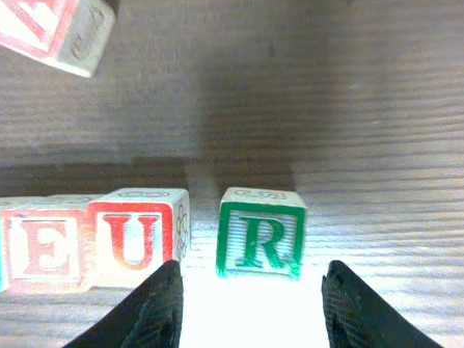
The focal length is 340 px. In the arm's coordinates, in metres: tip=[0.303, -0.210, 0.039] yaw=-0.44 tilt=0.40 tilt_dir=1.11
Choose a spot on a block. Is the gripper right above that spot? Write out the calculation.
Block: at (262, 213)
Going straight down, the gripper lands at: (246, 255)
Gap right in the image ≈ 0.005 m
Gap up in the image ≈ 0.015 m
Image right, in the arm's axes = (cos(yaw), sin(yaw)) = (cos(-0.44), sin(-0.44)) = (0.905, -0.426)
Image up, in the arm's axes = (-sin(yaw), cos(yaw)) = (0.426, 0.905)
Move = gap right × image right + gap up × image up = 0.005 × (0.905, -0.426) + 0.015 × (0.426, 0.905) = (0.011, 0.011) m
Goal = tip + move = (0.303, -0.210) + (0.011, 0.011) = (0.314, -0.199) m
Length of the move = √(0.011² + 0.011²) = 0.016 m
Lined up (within 0.02 m)? 0.016 < 0.02, so yes
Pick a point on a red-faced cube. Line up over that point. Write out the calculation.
Red-faced cube: at (50, 243)
Going straight down, the gripper lands at: (246, 255)
Gap right in the image ≈ -0.069 m
Gap up in the image ≈ 0.003 m
Image right, in the arm's axes = (cos(yaw), sin(yaw)) = (cos(-0.44), sin(-0.44)) = (0.905, -0.426)
Image up, in the arm's axes = (-sin(yaw), cos(yaw)) = (0.426, 0.905)
Move = gap right × image right + gap up × image up = -0.069 × (0.905, -0.426) + 0.003 × (0.426, 0.905) = (-0.061, 0.032) m
Goal = tip + move = (0.303, -0.210) + (-0.061, 0.032) = (0.242, -0.178) m
Length of the move = √((-0.061)² + 0.032²) = 0.069 m
Already lined up (within 0.02 m)? 0.069 ≥ 0.02, so no
